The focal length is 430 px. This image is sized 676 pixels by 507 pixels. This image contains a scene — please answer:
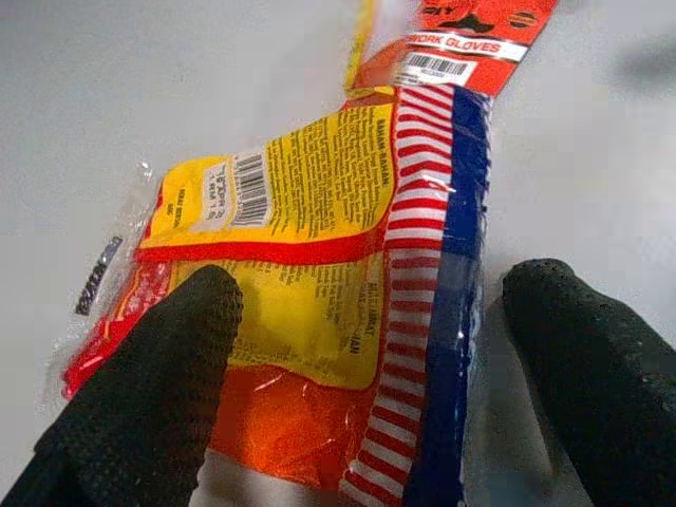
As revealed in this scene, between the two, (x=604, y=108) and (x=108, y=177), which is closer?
(x=604, y=108)

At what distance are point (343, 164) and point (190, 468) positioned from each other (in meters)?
0.083

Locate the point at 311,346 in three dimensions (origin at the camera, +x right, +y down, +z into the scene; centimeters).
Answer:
(-0.7, 2.3, 10.9)

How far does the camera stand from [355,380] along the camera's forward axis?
0.323 ft

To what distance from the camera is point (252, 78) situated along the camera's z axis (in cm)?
18.9

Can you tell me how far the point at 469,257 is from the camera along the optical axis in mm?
92

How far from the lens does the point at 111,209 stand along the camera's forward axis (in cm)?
18.2

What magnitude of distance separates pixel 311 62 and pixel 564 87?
0.326 ft

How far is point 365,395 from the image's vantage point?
96 mm

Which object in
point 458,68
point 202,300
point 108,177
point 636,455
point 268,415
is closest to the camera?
point 636,455

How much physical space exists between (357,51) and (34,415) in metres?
0.173

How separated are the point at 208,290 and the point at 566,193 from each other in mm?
93

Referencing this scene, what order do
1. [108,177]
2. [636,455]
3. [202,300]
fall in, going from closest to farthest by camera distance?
[636,455]
[202,300]
[108,177]

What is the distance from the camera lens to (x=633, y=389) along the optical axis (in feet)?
0.200

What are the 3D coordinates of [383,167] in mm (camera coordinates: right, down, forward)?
(12, -23, 112)

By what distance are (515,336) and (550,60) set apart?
0.090m

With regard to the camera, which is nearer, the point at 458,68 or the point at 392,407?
the point at 392,407

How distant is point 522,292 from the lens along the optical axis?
0.093 meters

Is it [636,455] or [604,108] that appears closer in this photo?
[636,455]

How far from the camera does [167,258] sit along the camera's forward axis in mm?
140

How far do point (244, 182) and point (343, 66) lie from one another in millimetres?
67

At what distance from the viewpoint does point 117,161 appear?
19.9cm

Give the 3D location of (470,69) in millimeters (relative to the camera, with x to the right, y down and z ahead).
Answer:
(42, -60, 137)
